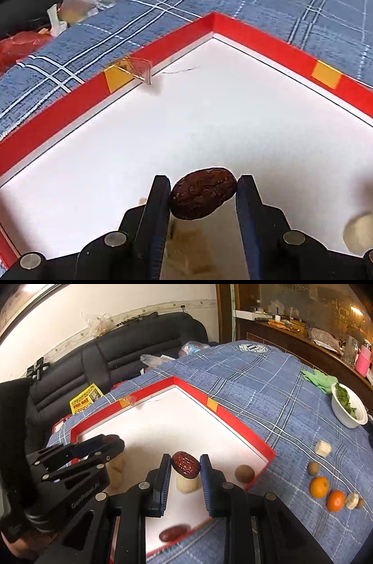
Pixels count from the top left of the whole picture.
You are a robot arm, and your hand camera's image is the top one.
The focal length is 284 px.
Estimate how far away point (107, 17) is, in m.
0.298
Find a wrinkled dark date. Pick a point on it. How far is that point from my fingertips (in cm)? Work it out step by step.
Where the fingertips would meet: pixel (197, 187), depth ≈ 13.1 cm
Wrinkled dark date: pixel (202, 198), depth ≈ 11.3 cm
Forward = object depth − fingertip depth = 11.3 − 13.1 = -1.8 cm
Right of the fingertips ≈ 0.2 cm
Down from the fingertips ≈ 0.0 cm
Straight-line distance = √(forward² + right² + down²) = √((-1.8)² + 0.2² + 0.0²) = 1.8 cm
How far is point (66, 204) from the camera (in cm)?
15.4
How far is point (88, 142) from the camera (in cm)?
18.6
